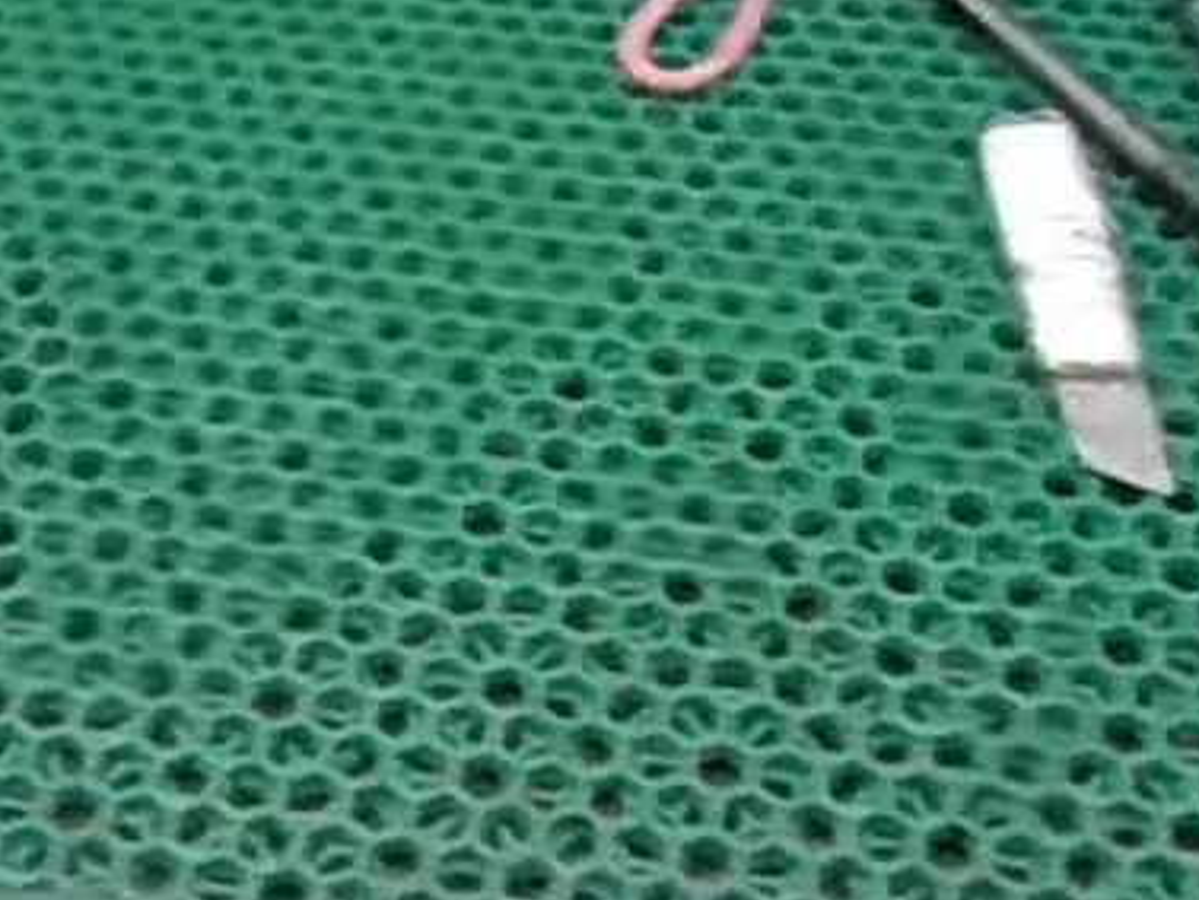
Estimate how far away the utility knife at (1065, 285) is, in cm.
43.9
